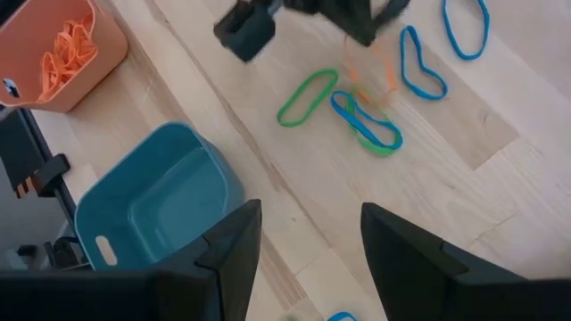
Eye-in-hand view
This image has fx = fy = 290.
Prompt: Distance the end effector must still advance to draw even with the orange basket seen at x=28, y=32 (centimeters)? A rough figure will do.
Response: Roughly 29 centimeters.

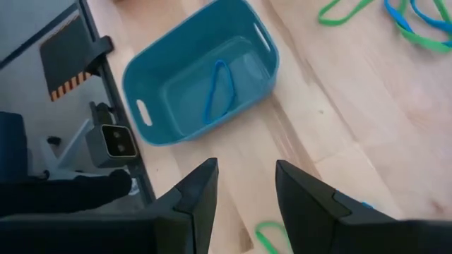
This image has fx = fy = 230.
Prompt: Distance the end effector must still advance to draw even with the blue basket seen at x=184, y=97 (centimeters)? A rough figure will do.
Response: Roughly 18 centimeters.

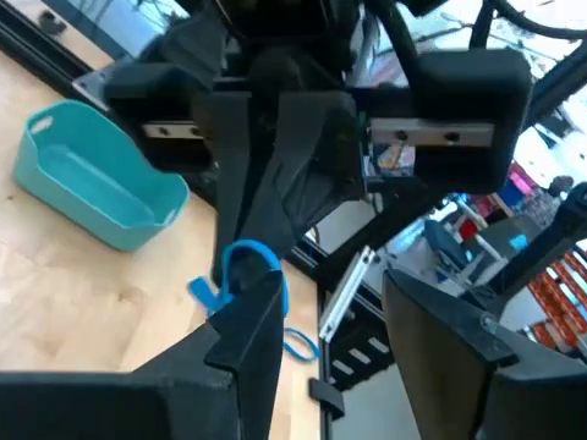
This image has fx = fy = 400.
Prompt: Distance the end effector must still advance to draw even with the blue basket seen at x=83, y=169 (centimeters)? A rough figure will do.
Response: Roughly 33 centimeters.

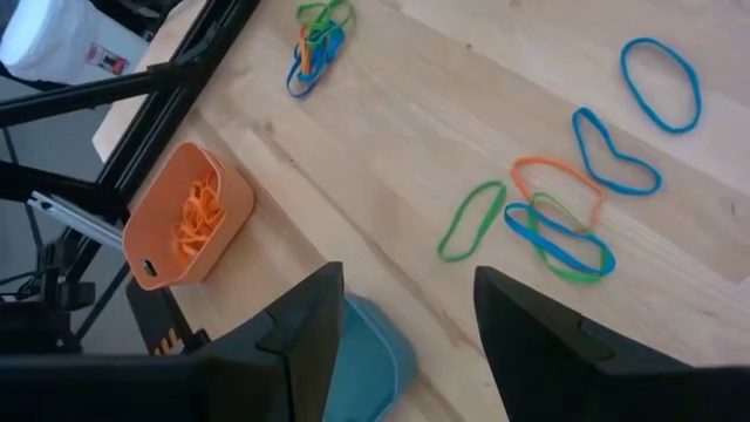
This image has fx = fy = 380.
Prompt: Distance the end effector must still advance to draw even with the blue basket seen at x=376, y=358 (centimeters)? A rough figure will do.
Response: Roughly 16 centimeters.

